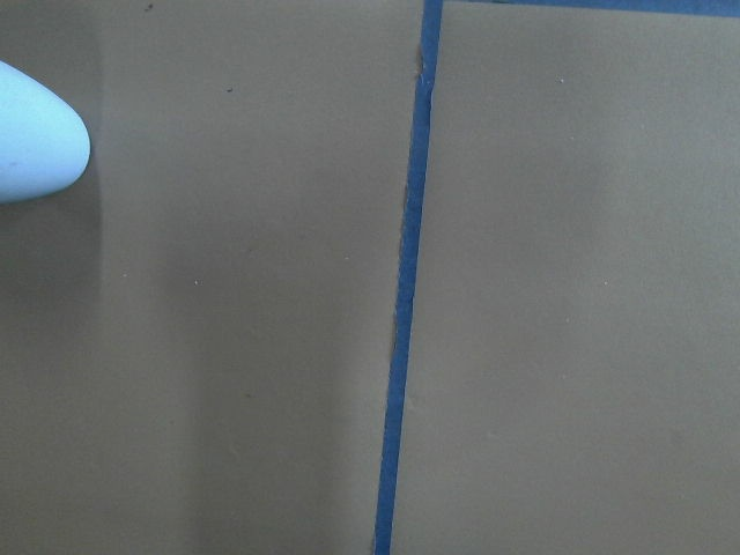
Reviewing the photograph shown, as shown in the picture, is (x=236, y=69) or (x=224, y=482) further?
(x=224, y=482)

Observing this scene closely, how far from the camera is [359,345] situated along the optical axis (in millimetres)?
310

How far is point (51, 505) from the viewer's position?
33.6 cm

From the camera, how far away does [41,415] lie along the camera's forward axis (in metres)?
0.330

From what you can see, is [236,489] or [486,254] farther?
[236,489]

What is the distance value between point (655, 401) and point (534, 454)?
73mm

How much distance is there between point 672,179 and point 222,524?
32.8cm

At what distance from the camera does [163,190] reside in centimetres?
31.0

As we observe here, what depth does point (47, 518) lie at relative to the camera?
337 millimetres

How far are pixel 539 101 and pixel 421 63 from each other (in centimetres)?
6.7

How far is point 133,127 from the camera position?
30.8 centimetres

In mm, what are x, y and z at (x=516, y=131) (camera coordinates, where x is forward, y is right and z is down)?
(292, 79, -79)

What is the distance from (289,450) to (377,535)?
7.4 cm

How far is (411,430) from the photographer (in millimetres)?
313

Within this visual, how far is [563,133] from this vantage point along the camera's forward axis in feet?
0.952

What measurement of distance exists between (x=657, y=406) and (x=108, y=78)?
36.4cm

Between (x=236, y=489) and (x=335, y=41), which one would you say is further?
(x=236, y=489)

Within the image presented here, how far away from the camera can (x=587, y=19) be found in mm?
283

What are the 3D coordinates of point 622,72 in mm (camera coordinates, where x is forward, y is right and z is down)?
(285, 134, -109)

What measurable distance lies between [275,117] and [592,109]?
0.569 feet

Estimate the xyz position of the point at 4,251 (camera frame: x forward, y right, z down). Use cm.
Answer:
(32.1, -22.2, -1.5)
